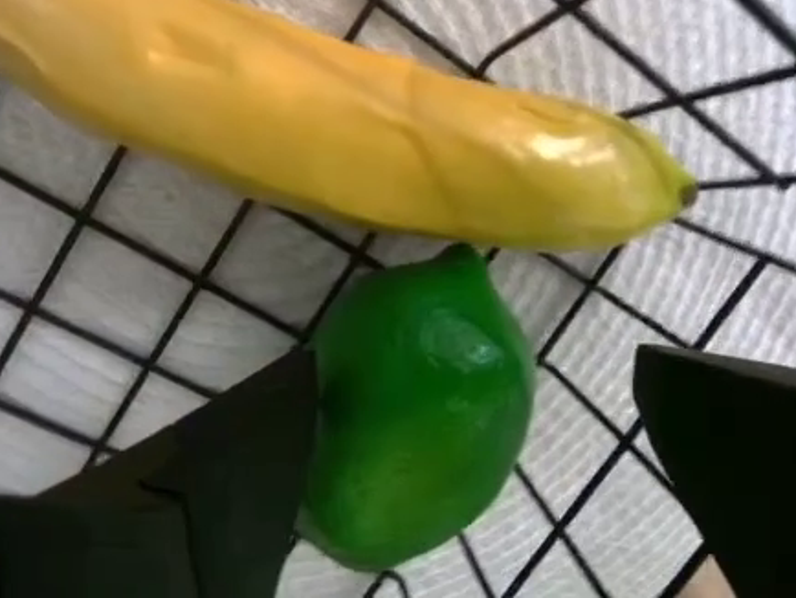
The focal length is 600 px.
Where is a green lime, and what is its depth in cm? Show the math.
Position in the image: (417, 404)
Endpoints: (406, 560), (433, 257)
Apparent span = sqrt((433 - 406)**2 + (560 - 257)**2) = 304 px
True span ~ 5.8 cm
Depth = focal length * true span / apparent span = 600 * 5.8 / 304 = 11.4 cm
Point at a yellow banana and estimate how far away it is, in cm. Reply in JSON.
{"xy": [285, 94], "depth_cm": 9.2}
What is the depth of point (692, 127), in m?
0.15
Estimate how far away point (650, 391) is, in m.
0.10
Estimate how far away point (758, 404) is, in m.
0.07
